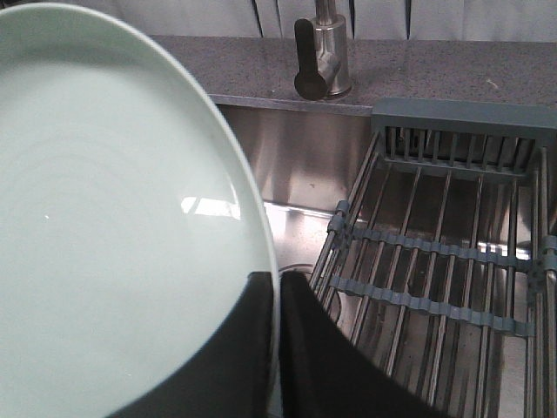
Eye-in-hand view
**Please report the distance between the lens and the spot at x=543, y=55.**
Around 23 in.

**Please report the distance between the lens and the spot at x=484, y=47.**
Around 24 in.

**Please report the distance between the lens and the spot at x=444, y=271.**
Around 17 in.

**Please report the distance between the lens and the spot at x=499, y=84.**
Around 22 in.

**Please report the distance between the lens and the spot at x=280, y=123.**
Around 23 in.

